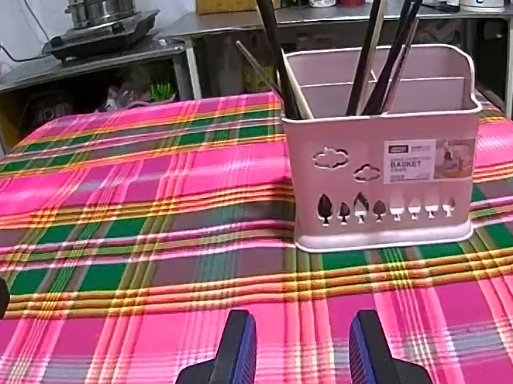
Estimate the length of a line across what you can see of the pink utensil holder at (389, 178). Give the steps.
Actual span ≈ 13.9 cm
Edges: (288, 153), (475, 141)
Apparent span = √((475 − 288)² + (153 − 141)²) = 187 px
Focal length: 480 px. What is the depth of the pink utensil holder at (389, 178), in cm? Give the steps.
Distance from the camera = focal length × actual span ÷ apparent span = 480 × 13.9 ÷ 187 = 35.7 cm
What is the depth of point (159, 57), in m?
1.344
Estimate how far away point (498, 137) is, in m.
0.532
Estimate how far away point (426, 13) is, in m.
1.311
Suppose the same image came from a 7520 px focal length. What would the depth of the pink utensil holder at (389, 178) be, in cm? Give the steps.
Distance from the camera = focal length × actual span ÷ apparent span = 7520 × 13.9 ÷ 187 = 559.0 cm
